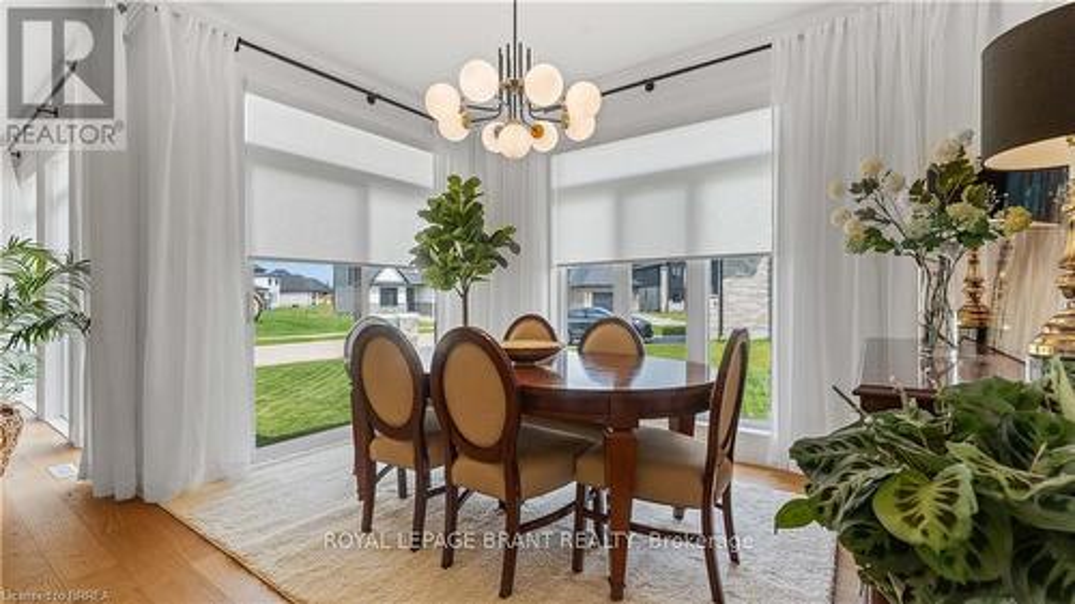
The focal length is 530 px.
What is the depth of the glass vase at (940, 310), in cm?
179.1
